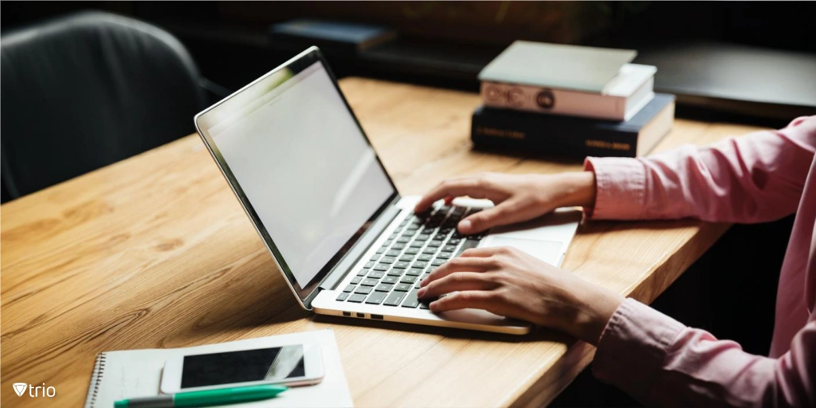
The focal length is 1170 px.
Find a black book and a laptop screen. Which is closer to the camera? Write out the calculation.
Black book: pixel (574, 131), depth ≈ 135.2 cm
Laptop screen: pixel (299, 166), depth ≈ 110.9 cm
Comparison: 110.9 < 135.2
Answer: laptop screen
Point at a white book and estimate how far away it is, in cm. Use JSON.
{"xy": [578, 101], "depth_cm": 136.6}
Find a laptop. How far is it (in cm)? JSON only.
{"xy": [348, 203], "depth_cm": 114.6}
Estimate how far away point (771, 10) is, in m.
1.632
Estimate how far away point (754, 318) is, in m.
1.526
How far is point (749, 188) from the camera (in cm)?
119.2
